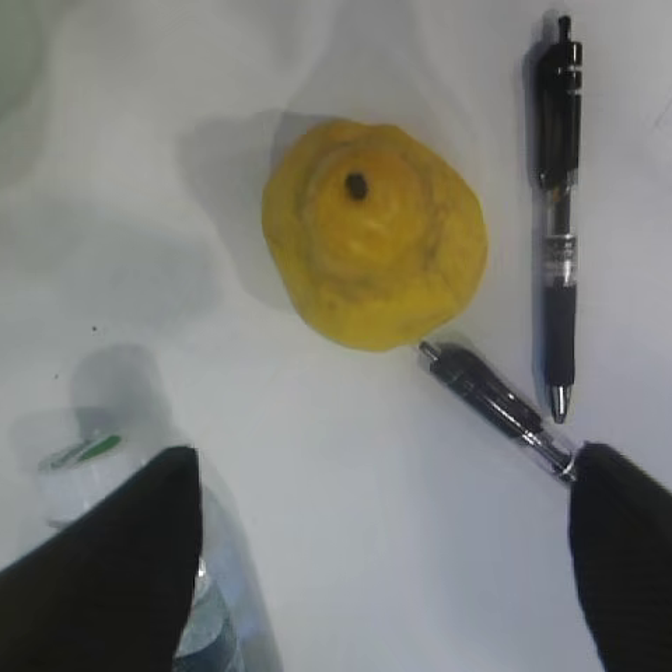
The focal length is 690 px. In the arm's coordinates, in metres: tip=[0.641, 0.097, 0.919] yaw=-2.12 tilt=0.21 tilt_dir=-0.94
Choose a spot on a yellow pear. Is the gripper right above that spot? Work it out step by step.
Yellow pear: at (375, 230)
Where the gripper would land: (357, 360)
Offset right in the image ~ 0.003 m
Offset up in the image ~ 0.043 m
Image right, in the arm's axes = (cos(yaw), sin(yaw)) = (cos(-2.12), sin(-2.12)) = (-0.522, -0.853)
Image up, in the arm's axes = (-sin(yaw), cos(yaw)) = (0.853, -0.522)
Move = offset right * image right + offset up * image up = 0.003 * (-0.522, -0.853) + 0.043 * (0.853, -0.522) = (0.035, -0.025) m
New position = tip + move = (0.641, 0.097) + (0.035, -0.025) = (0.676, 0.072) m
Length of the move = sqrt(0.035**2 + (-0.025)**2) = 0.043 m
Lined up (within 0.02 m)? 0.043 >= 0.02, so no
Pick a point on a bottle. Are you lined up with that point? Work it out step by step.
Bottle: at (76, 476)
Where the gripper would land: (357, 360)
Offset right in the image ~ -0.087 m
Offset up in the image ~ -0.036 m
Image right, in the arm's axes = (cos(yaw), sin(yaw)) = (cos(-2.12), sin(-2.12)) = (-0.522, -0.853)
Image up, in the arm's axes = (-sin(yaw), cos(yaw)) = (0.853, -0.522)
Move = offset right * image right + offset up * image up = -0.087 * (-0.522, -0.853) + (-0.036) * (0.853, -0.522) = (0.015, 0.093) m
New position = tip + move = (0.641, 0.097) + (0.015, 0.093) = (0.656, 0.190) m
Length of the move = sqrt(0.015**2 + 0.093**2) = 0.094 m
Lined up (within 0.02 m)? 0.094 >= 0.02, so no
